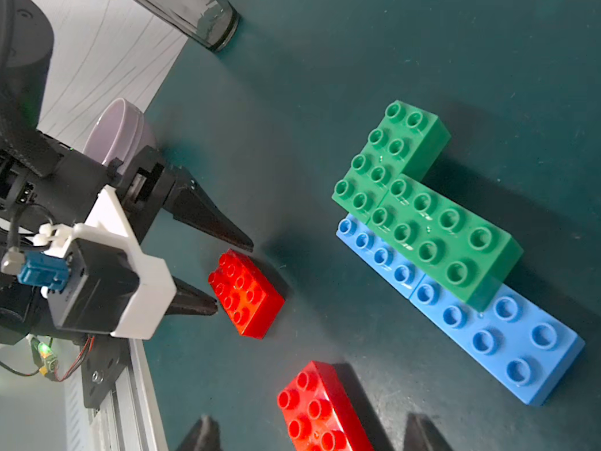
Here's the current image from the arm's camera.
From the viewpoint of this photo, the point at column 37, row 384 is 0.50 metres away.
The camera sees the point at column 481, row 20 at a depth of 0.25 metres.
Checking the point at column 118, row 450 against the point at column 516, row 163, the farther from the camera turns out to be the point at column 118, row 450.
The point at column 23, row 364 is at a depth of 0.55 metres.
